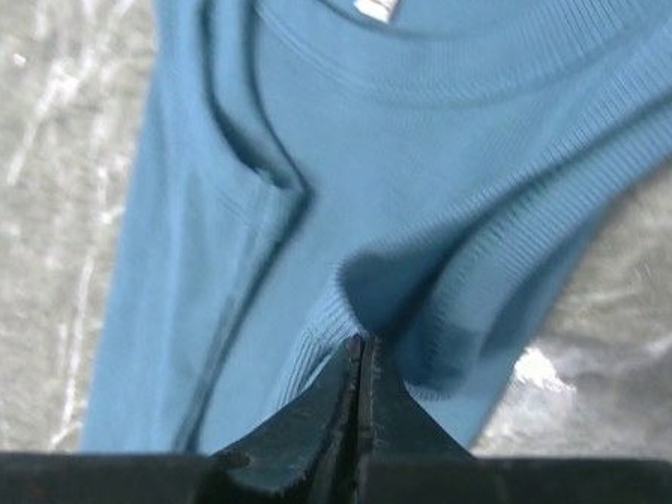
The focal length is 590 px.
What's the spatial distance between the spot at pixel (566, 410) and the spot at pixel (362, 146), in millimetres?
Roughly 107 mm.
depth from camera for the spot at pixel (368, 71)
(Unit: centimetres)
It's roughly 19.7 cm from the lens.
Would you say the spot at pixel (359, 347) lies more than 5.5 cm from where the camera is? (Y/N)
Y
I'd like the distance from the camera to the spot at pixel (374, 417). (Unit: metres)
It's roughly 0.091 m from the lens.
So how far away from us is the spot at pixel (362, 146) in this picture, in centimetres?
Depth: 20.2 cm.
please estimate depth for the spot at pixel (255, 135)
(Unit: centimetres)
I'd say 22.1 cm.
